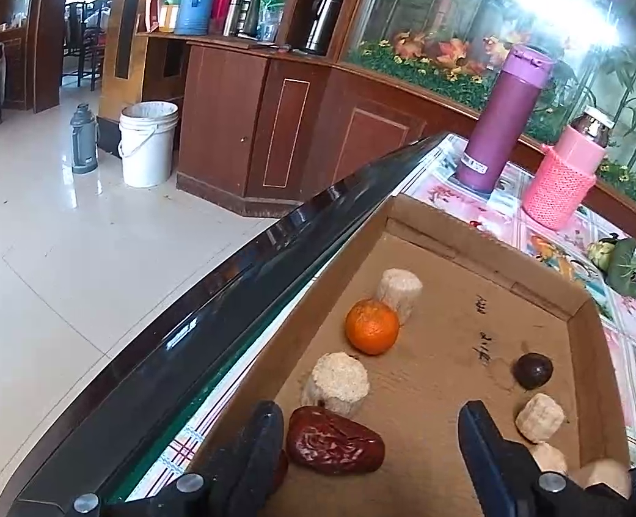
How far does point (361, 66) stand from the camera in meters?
1.333

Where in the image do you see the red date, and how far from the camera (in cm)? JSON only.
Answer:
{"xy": [335, 440], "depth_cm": 14.4}

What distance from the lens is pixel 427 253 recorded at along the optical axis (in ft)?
1.037

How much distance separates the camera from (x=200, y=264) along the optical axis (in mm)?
1368

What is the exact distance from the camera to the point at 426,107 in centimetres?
124.6

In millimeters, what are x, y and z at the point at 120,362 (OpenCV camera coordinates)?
(-115, 54, 187)

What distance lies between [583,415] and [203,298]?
273 millimetres

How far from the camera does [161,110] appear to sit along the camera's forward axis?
1665 millimetres

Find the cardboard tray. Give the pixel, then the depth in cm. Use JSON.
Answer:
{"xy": [501, 259], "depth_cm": 29.5}

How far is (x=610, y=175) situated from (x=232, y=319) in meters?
1.459

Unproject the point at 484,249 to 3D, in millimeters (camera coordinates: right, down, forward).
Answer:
(141, -10, 299)

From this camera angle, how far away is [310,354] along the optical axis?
20.5 cm

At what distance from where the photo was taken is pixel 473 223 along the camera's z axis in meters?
0.399

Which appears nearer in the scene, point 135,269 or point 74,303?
point 74,303

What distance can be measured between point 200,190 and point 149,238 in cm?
37.3

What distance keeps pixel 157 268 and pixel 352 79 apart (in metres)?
1.000

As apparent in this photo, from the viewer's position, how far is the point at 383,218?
31.0 cm

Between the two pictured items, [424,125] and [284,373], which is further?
[424,125]

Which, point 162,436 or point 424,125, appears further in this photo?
point 424,125
